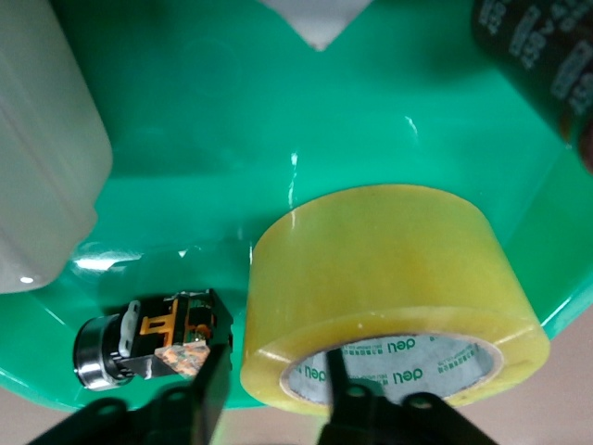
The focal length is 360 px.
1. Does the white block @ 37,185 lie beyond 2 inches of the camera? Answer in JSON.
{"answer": true}
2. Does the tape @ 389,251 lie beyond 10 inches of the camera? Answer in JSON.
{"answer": false}
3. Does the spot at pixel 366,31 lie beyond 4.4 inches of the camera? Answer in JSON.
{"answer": false}
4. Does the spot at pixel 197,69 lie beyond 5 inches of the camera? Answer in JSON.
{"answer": false}
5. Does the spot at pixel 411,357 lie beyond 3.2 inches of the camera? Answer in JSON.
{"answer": true}
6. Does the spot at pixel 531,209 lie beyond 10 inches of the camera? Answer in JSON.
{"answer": false}
